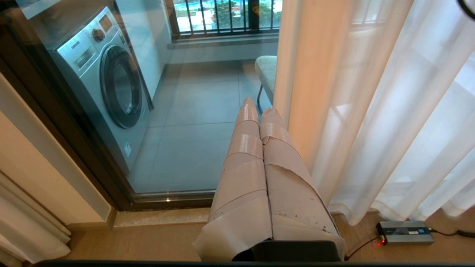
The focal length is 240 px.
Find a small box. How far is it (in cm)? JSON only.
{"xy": [404, 232], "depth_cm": 116.7}
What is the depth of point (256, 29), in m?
0.683
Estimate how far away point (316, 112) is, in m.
0.663
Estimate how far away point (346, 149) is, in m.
0.771
